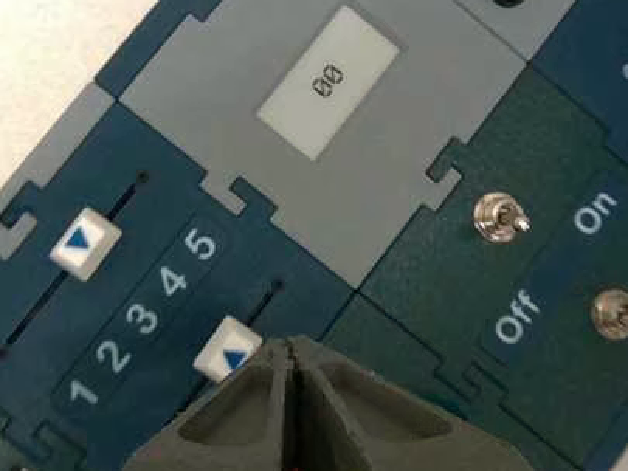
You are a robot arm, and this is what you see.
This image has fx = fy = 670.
What's the camera's distance to the small display at x=326, y=82?
22.6 centimetres or so.
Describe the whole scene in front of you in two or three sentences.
A panel made of interlocking blue, grey and green sections fills most of the view, tilted at an angle. The grey section has a small screen reading 00, the blue section has white slider knobs beside the numbers 1 to 5, and the green section has metal toggle switches near the words On and Off. Your dark gripper is visible at the bottom, with a pale surface in the upper left corner.
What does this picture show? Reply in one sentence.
It shows your gripper above a control panel with sliders, metal toggle switches and a small numeric display.
Say how far pixel x=225, y=70 is from the small display at x=326, y=82.
It comes to 3.4 centimetres.
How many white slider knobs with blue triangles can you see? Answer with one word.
Two
At what distance from the camera does pixel x=177, y=226 appear?
Roughly 21.3 centimetres from the viewpoint.
